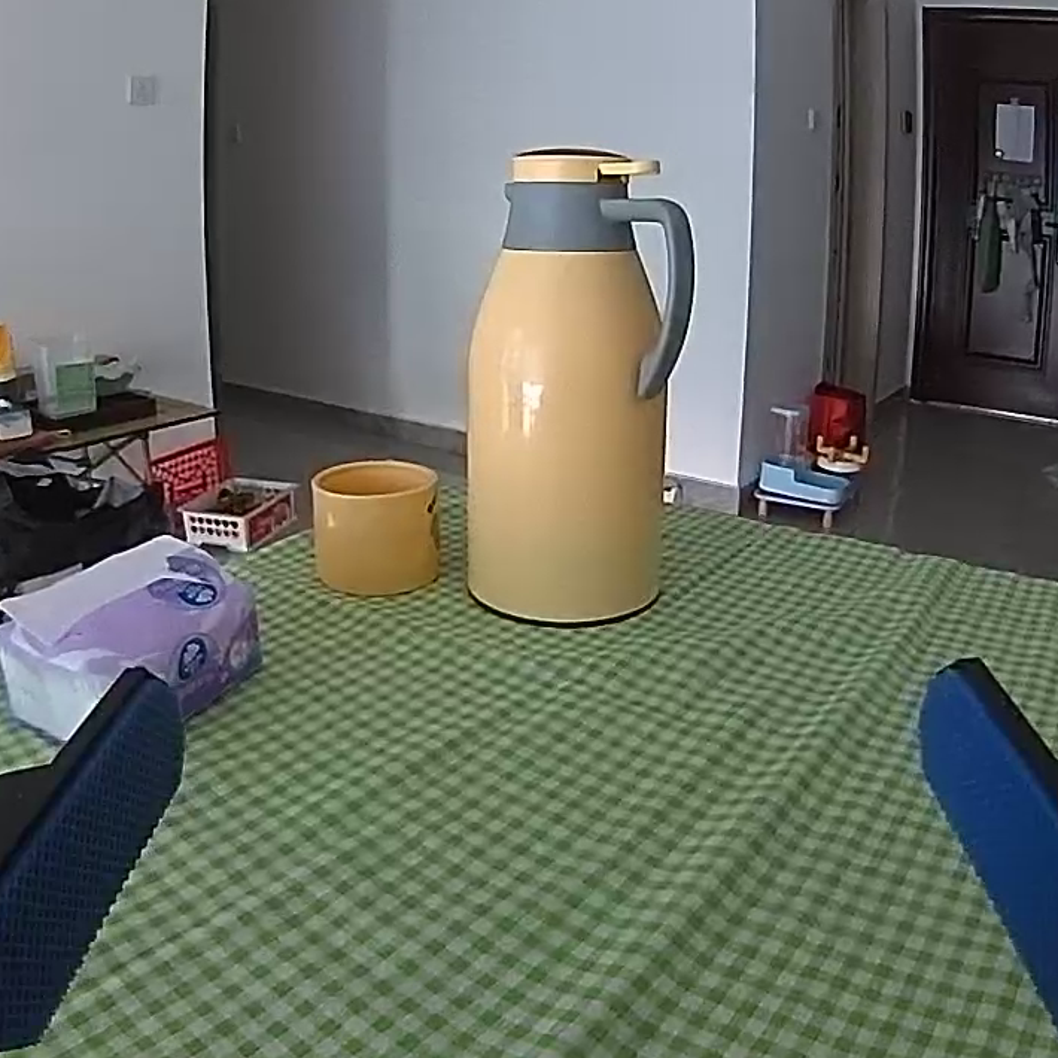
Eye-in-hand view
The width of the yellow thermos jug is thirteen centimetres.
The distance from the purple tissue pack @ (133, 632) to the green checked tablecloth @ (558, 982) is twenty-nine centimetres.
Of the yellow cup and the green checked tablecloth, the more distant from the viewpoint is the yellow cup.
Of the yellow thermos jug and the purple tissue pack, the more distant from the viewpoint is the yellow thermos jug.
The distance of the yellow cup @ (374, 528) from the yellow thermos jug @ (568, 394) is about seventeen centimetres.
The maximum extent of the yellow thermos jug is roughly thirty-one centimetres.
